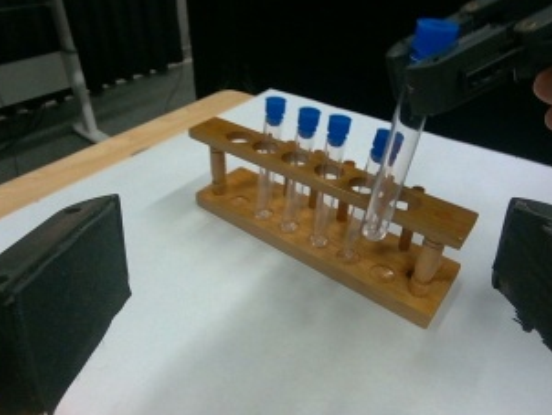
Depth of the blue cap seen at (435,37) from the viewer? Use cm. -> 16.3 cm
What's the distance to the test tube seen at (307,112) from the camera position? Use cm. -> 29.1 cm
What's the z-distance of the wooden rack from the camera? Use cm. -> 30.9 cm
